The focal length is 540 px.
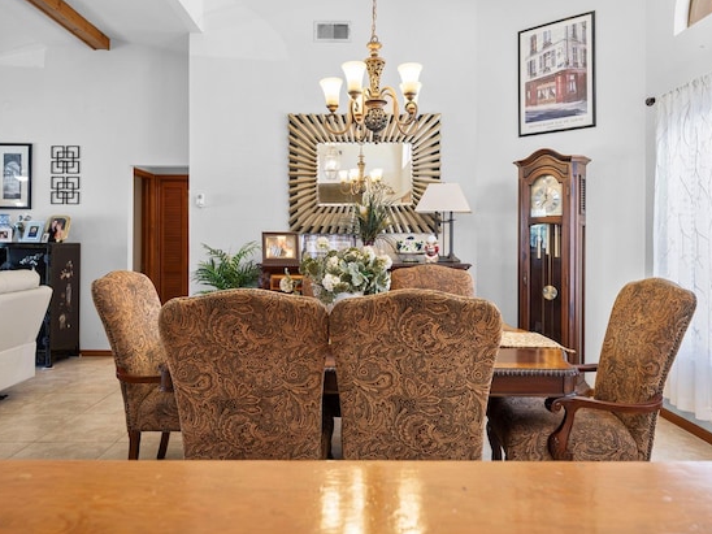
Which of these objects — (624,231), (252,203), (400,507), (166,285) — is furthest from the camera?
(166,285)

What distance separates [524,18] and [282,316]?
4.20 m

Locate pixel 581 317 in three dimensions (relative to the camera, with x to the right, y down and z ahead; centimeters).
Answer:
(167, 38, 399)

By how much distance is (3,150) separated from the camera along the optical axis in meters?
5.59

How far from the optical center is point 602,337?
4.26m

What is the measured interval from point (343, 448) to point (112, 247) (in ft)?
15.7

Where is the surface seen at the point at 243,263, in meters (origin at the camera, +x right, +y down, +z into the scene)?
(-1.01, -0.04, 4.82)

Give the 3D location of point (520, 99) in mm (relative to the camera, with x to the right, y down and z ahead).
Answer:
(1409, -1437, 4600)

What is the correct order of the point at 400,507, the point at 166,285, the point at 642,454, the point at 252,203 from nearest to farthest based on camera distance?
the point at 400,507 → the point at 642,454 → the point at 252,203 → the point at 166,285

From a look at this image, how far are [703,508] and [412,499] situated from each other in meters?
0.18

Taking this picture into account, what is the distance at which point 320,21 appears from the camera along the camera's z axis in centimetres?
479

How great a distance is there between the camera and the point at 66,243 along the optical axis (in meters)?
5.34

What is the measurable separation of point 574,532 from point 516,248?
14.8ft

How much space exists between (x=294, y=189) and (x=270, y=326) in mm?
3520

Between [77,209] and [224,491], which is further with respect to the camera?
[77,209]

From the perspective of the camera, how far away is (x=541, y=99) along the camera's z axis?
4475mm

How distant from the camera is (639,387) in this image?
6.07 feet

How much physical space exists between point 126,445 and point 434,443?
2234mm

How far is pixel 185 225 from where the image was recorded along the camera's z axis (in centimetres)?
665

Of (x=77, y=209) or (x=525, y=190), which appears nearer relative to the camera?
(x=525, y=190)

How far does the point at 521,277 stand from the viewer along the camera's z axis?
429 centimetres

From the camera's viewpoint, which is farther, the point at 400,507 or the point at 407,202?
the point at 407,202

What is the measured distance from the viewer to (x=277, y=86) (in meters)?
4.81
